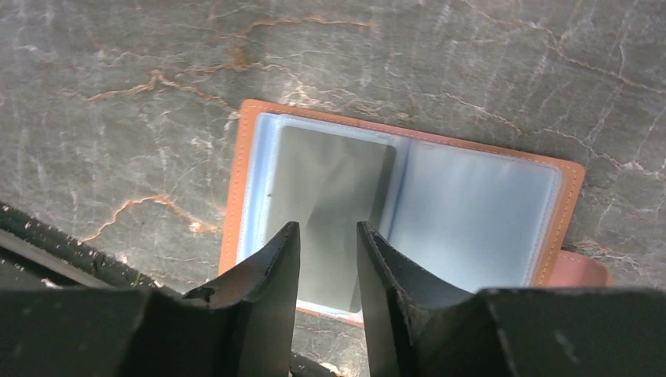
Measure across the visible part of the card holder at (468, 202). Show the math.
Real span ≈ 18.7 cm
Opposite edges: (228, 195), (606, 270)
Span in the image = √((606 − 228)² + (270 − 195)²) = 385 px
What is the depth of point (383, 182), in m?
0.157
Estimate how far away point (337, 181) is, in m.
0.160
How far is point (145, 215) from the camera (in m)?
0.193
